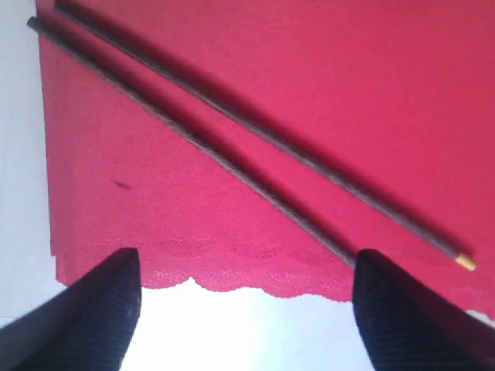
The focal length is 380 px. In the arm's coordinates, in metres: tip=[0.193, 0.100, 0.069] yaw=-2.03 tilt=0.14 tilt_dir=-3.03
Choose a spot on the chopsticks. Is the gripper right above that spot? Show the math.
Chopsticks: at (233, 115)
Going straight down, the gripper lands at: (236, 166)
Error right in the image ≈ -0.002 m
Error up in the image ≈ 0.027 m
Image right, in the arm's axes = (cos(yaw), sin(yaw)) = (cos(-2.03), sin(-2.03)) = (-0.443, -0.896)
Image up, in the arm's axes = (-sin(yaw), cos(yaw)) = (0.896, -0.443)
Move = error right * image right + error up * image up = -0.002 * (-0.443, -0.896) + 0.027 * (0.896, -0.443) = (0.025, -0.010) m
Goal = tip + move = (0.193, 0.100) + (0.025, -0.010) = (0.218, 0.090) m
Distance to move = sqrt(0.025^2 + (-0.010)^2) = 0.027 m
Lined up (within 0.02 m)? 0.027 >= 0.02, so no
